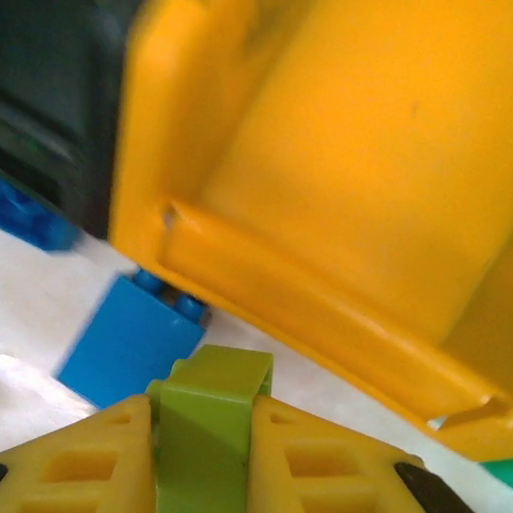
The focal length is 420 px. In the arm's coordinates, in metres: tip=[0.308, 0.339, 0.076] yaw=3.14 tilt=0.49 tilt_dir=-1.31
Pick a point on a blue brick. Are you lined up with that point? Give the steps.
Blue brick: at (134, 343)
Going straight down, the gripper lands at: (198, 419)
Offset right in the image ≈ -0.023 m
Offset up in the image ≈ 0.011 m
Image right, in the arm's axes = (cos(yaw), sin(yaw)) = (cos(3.14), sin(3.14)) = (-1.000, 0.002)
Image up, in the arm's axes = (-sin(yaw), cos(yaw)) = (-0.002, -1.000)
Move = offset right * image right + offset up * image up = -0.023 * (-1.000, 0.002) + 0.011 * (-0.002, -1.000) = (0.023, -0.011) m
New position = tip + move = (0.308, 0.339) + (0.023, -0.011) = (0.331, 0.328) m
Length of the move = sqrt(0.023^2 + (-0.011)^2) = 0.025 m
Lined up (within 0.02 m)? 0.025 >= 0.02, so no
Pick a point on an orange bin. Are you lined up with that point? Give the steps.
Orange bin: at (335, 160)
Going straight down, the gripper lands at: (198, 419)
Offset right in the image ≈ 0.041 m
Offset up in the image ≈ 0.070 m
Image right, in the arm's axes = (cos(yaw), sin(yaw)) = (cos(3.14), sin(3.14)) = (-1.000, 0.002)
Image up, in the arm's axes = (-sin(yaw), cos(yaw)) = (-0.002, -1.000)
Move = offset right * image right + offset up * image up = 0.041 * (-1.000, 0.002) + 0.070 * (-0.002, -1.000) = (-0.041, -0.070) m
New position = tip + move = (0.308, 0.339) + (-0.041, -0.070) = (0.267, 0.269) m
Length of the move = sqrt((-0.041)^2 + (-0.070)^2) = 0.081 m
Lined up (within 0.02 m)? 0.081 >= 0.02, so no
